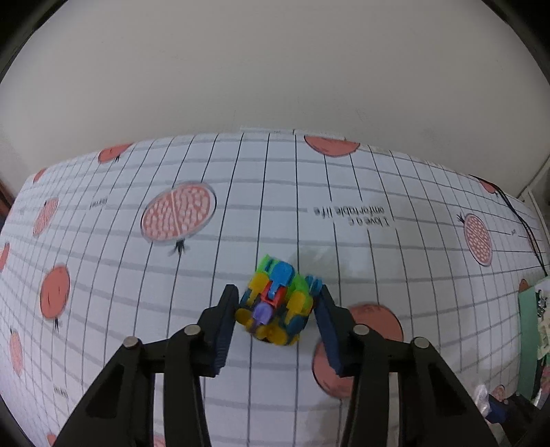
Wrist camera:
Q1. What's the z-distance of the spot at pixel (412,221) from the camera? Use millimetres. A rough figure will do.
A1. ~166 millimeters.

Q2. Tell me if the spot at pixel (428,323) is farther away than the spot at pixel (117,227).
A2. No.

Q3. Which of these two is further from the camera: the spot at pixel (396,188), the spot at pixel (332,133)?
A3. The spot at pixel (332,133).

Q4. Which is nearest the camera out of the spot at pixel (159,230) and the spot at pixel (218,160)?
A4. The spot at pixel (159,230).

